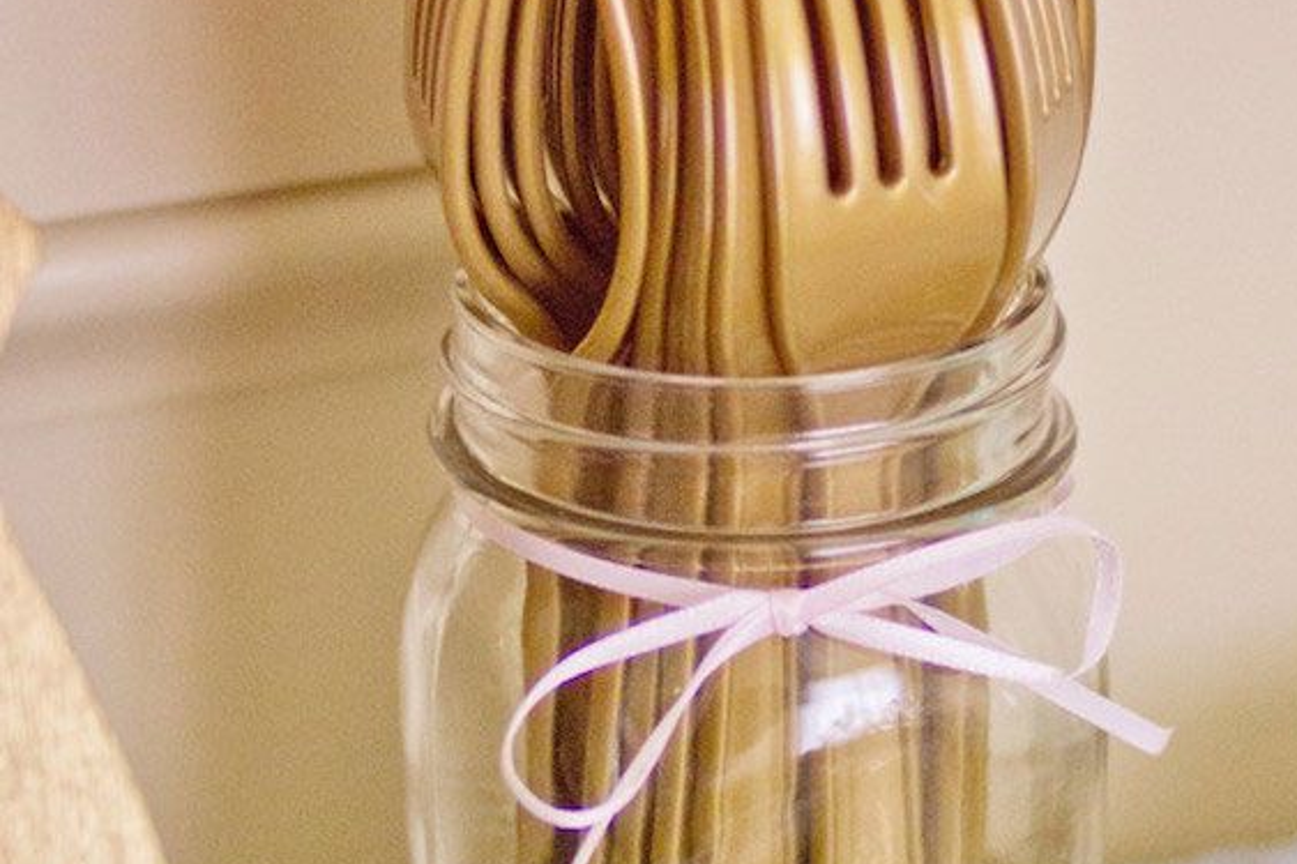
[request] How far apart are the bundle of plastic forks at (731, 208) and point (952, 429) in real space, point to point?
[reply] Around 4.7 centimetres.
[request] Checking: how far is the pink ribbon bow at (798, 618) from point (1286, 362)?
[reply] Around 17.5 centimetres.
[request] What's the camera's distance to the pink ribbon bow?
[reply] Around 47.2 centimetres.
[request] Estimate the distance from the camera to the jar rim.
[reply] Around 46.2 centimetres.
[request] is the bundle of plastic forks closer than 30 centimetres to the camera
(yes/no)
[reply] No.
[request] Is point (1286, 362) nearer the camera than point (952, 429), or is it the reverse?
[reply] Point (952, 429).
[request] Between the jar rim at (729, 385) and the glass mason jar at (763, 862), what's the distance?
[reply] Around 5.7 centimetres.
